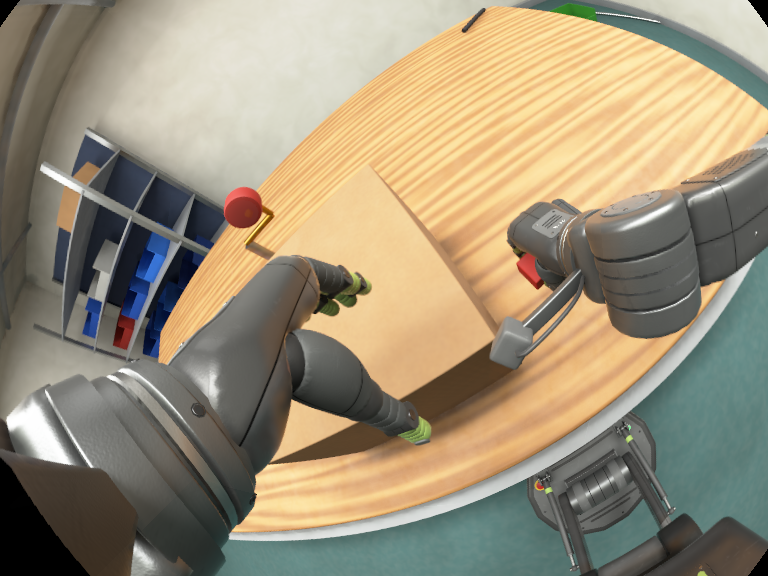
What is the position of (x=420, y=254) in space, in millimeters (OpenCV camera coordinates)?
(42, -38, 316)

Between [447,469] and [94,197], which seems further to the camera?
[94,197]

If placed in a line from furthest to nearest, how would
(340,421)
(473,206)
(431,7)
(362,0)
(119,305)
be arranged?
(119,305) > (431,7) > (362,0) > (473,206) > (340,421)

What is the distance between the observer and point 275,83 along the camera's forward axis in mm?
2261

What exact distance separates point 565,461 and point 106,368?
5.554 metres

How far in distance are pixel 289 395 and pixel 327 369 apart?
0.70 inches

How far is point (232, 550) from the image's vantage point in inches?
66.14

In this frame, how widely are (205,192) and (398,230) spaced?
352.3cm

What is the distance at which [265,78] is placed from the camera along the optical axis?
7.125 ft

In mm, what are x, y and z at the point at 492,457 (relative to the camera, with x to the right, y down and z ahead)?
(190, 297, 403)

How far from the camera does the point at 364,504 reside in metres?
0.488

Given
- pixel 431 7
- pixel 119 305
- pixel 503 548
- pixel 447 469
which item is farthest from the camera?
pixel 119 305

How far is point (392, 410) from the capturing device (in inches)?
5.10

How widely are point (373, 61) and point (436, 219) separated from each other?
2992mm

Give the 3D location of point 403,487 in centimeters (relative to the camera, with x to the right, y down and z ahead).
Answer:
(3.9, 40.2, 46.4)

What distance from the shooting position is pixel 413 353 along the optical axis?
0.278 meters

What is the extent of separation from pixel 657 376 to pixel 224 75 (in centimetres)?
357.1

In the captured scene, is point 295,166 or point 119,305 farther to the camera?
point 119,305

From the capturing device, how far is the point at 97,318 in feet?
7.502

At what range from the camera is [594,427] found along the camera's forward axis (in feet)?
1.233

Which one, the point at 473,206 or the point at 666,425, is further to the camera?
the point at 666,425

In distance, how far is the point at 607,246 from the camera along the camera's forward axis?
0.360ft

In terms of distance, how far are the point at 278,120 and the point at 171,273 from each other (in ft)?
8.460
